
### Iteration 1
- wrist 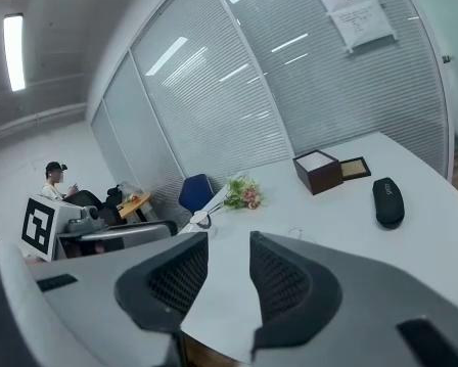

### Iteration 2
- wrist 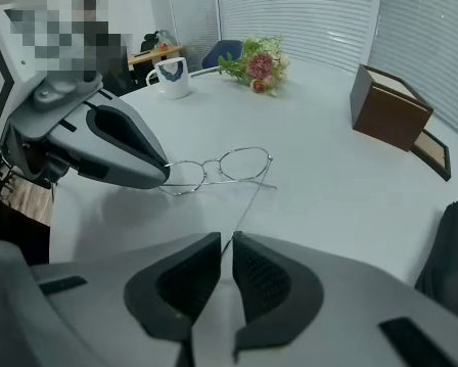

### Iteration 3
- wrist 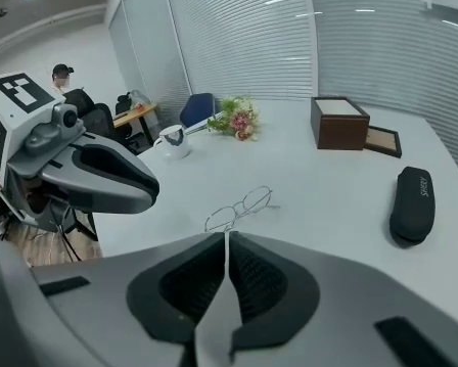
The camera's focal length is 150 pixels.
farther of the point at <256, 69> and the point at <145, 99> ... point at <145, 99>
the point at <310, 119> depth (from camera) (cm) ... 52.8
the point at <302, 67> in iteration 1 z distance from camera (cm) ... 69.9
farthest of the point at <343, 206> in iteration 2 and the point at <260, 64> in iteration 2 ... point at <260, 64> in iteration 2
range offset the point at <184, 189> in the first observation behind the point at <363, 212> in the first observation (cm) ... 117.9
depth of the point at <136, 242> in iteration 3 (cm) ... 26.5
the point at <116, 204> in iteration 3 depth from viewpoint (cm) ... 11.8
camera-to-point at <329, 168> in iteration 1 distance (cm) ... 48.9
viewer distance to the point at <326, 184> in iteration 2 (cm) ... 17.5
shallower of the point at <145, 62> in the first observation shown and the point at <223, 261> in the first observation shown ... point at <223, 261> in the first observation shown
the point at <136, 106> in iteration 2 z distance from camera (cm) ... 34.6
